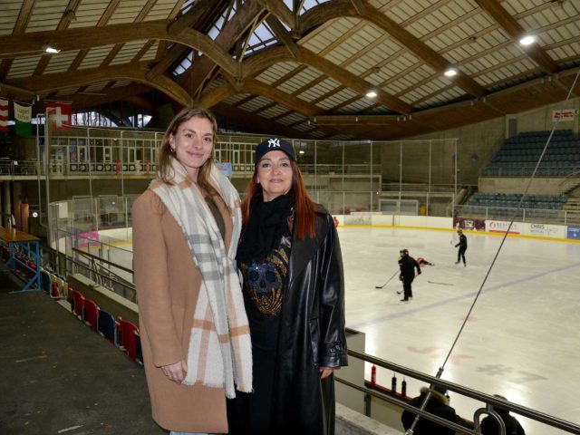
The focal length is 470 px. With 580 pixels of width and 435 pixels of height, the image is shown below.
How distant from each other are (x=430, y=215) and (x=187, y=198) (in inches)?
1119

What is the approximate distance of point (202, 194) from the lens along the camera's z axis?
203 centimetres

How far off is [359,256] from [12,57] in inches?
610

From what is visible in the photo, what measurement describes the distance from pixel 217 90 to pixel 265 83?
14.5ft

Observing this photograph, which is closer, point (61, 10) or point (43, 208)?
point (61, 10)

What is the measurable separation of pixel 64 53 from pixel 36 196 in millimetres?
12517

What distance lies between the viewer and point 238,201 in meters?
2.10

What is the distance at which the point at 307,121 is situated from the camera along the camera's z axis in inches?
1490

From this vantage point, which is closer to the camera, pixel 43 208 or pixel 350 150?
pixel 43 208

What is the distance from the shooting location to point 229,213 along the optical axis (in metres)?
2.06

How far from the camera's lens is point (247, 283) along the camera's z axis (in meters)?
2.06

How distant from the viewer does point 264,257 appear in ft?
6.65

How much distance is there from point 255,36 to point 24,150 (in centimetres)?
1634

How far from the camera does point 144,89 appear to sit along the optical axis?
3404cm

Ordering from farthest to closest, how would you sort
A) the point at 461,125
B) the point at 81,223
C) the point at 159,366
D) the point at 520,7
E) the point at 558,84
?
1. the point at 461,125
2. the point at 558,84
3. the point at 520,7
4. the point at 81,223
5. the point at 159,366

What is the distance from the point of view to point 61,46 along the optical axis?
17.0m

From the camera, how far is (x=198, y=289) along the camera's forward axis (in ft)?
6.17

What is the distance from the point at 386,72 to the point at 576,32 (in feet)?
31.0

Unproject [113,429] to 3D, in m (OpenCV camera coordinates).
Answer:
(-1.11, 1.33, 2.94)

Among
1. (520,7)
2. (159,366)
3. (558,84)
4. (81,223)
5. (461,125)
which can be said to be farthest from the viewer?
(461,125)

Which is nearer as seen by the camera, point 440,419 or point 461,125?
point 440,419

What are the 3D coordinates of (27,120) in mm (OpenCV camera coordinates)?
(-10357, -3809, 18447)

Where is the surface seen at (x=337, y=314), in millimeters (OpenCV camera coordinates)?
(200, 411, 1994)
